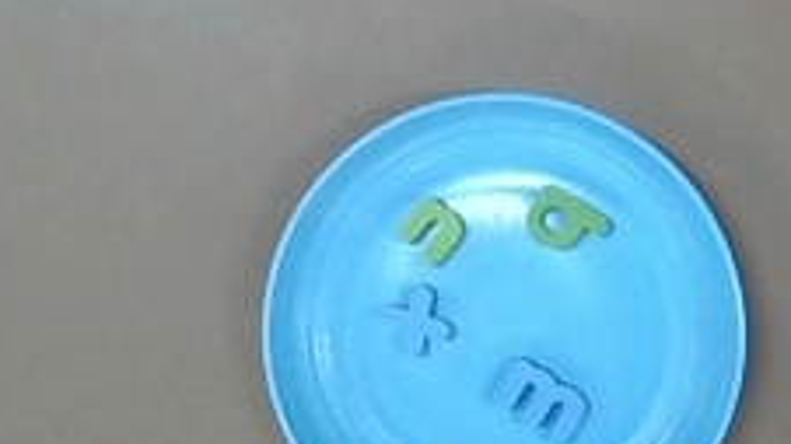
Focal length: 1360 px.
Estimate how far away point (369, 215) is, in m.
0.58
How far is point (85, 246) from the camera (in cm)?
59.2
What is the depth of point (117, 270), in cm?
59.2
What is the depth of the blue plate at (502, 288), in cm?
56.5
